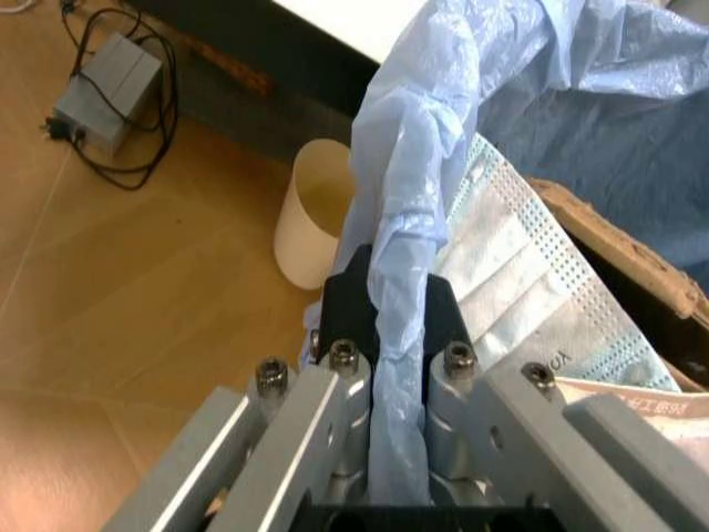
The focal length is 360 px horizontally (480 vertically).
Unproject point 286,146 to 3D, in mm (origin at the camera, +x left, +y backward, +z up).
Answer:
(193, -1058, 266)

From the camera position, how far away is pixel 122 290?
2.530 ft

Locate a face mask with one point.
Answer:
[520, 278]

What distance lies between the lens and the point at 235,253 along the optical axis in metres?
0.922

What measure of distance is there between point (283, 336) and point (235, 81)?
51.4 centimetres

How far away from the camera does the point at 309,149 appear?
0.830m

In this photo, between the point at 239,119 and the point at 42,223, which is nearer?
the point at 42,223

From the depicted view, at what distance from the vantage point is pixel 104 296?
0.752 metres

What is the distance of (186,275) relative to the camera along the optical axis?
2.776ft

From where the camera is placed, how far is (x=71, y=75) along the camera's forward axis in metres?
0.876

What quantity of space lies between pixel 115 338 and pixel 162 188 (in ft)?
0.986

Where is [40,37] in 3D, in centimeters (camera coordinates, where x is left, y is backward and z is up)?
(76.6, -87.9, 42.5)

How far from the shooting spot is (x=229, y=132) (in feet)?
3.366

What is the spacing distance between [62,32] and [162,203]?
1.405ft

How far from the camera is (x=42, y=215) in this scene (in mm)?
750

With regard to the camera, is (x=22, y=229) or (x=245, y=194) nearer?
(x=22, y=229)

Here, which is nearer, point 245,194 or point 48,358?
point 48,358
